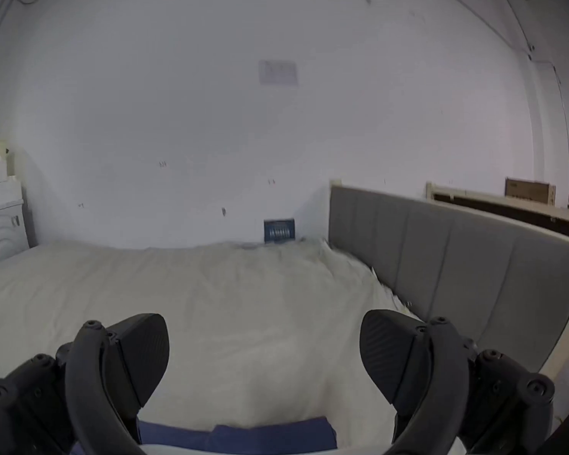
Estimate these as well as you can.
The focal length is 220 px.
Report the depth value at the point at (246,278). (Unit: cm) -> 76.3
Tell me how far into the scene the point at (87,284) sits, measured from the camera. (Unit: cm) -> 60.2
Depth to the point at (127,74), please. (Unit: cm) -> 81.6
